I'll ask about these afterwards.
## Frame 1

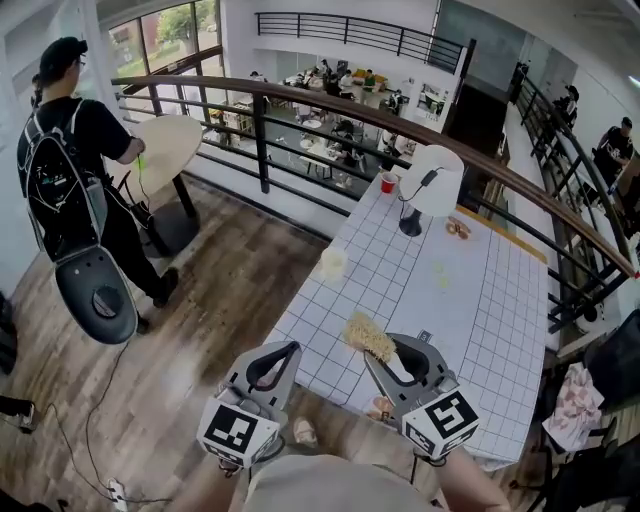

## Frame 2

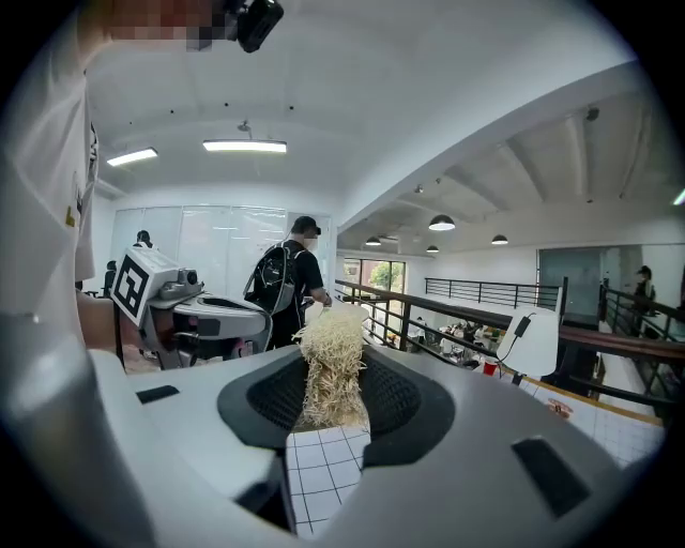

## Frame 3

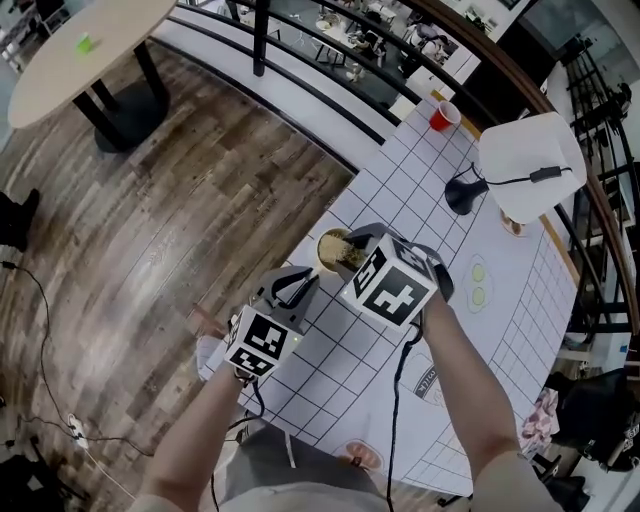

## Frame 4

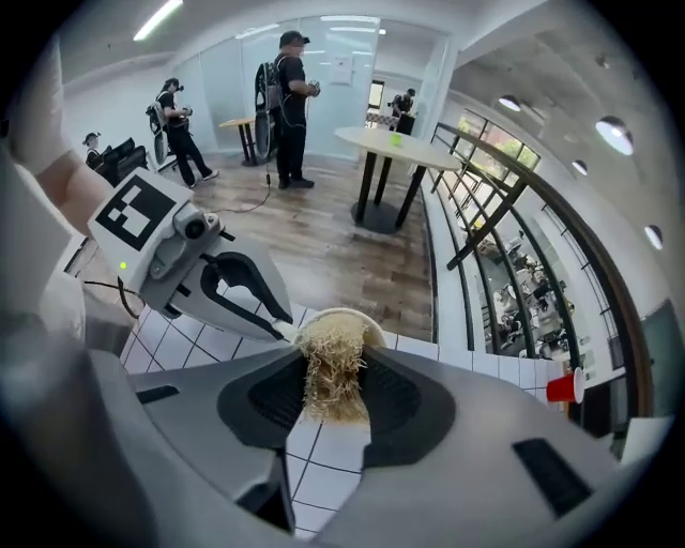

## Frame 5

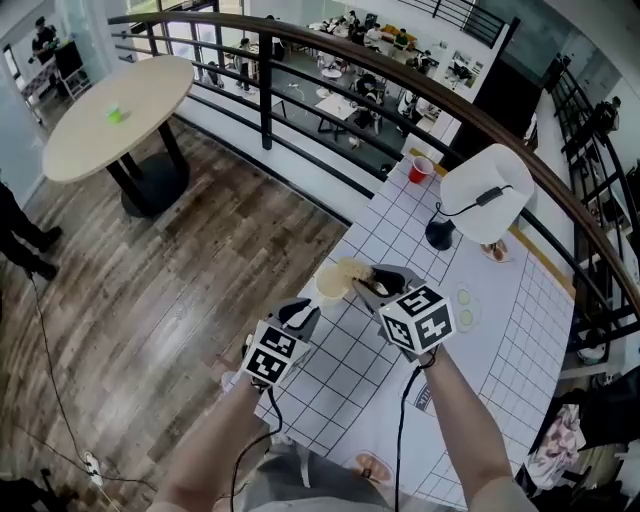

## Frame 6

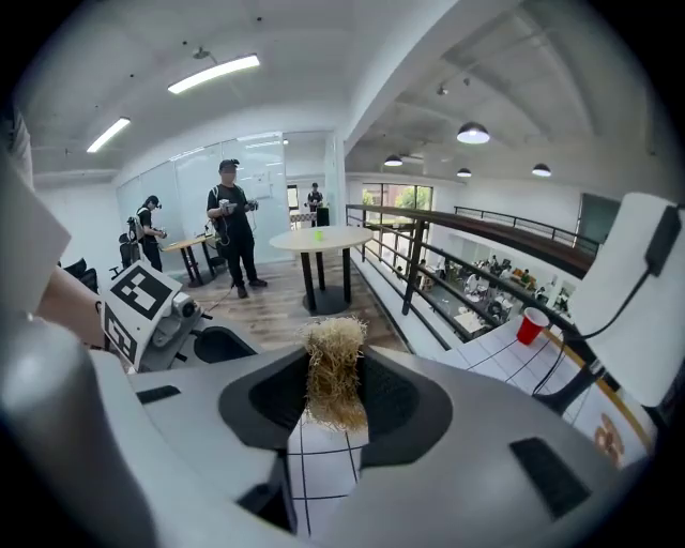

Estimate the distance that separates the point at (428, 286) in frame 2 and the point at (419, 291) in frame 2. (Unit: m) Approx. 0.63 metres.
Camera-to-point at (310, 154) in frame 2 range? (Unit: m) Approx. 2.90 metres.
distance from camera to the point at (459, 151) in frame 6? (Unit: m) Approx. 4.36 metres.
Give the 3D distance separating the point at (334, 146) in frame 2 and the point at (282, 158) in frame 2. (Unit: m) Approx. 1.10 metres.
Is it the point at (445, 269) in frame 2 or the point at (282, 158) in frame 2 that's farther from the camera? The point at (445, 269) in frame 2.
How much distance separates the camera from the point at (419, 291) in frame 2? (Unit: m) Approx. 8.17 metres.
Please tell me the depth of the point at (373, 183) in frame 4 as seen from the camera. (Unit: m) Approx. 2.07 metres.
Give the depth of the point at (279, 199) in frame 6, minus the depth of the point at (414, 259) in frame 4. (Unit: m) 1.39 metres.
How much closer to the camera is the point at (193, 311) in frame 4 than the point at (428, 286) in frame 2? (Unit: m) 8.02 metres.
